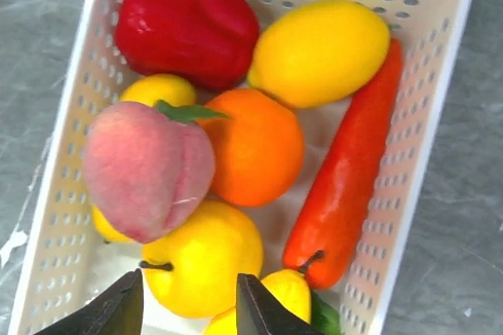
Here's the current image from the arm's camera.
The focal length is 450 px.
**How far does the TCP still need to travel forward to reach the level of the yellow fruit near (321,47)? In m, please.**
about 0.172 metres

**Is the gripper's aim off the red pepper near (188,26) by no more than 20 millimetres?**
yes

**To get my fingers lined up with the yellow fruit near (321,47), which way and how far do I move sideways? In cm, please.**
right 7.4 centimetres

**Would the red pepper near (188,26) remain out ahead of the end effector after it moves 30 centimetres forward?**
no

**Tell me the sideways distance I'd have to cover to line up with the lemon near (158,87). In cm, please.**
left 2.6 centimetres

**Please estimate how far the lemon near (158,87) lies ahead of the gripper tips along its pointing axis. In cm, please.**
about 17.1 centimetres

